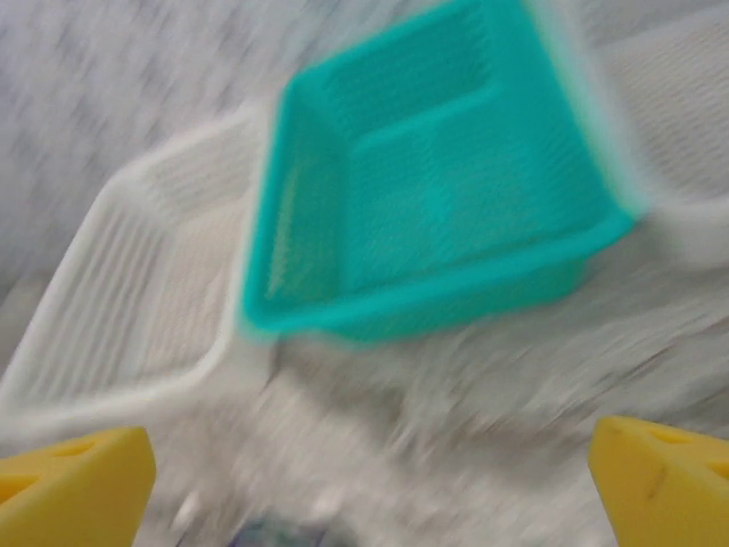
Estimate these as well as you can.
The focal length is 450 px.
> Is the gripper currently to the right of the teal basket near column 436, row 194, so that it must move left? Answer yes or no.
no
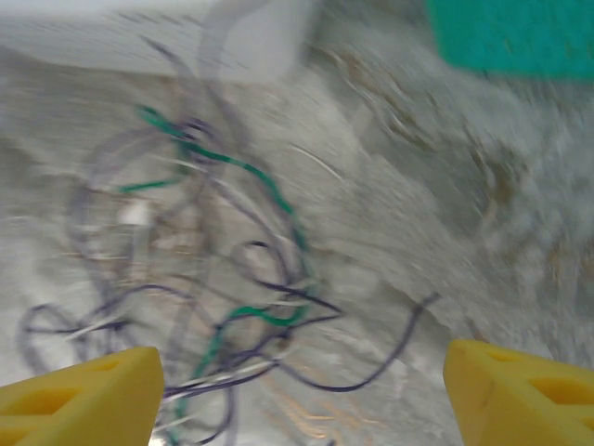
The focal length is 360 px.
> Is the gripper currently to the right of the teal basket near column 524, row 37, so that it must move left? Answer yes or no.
no
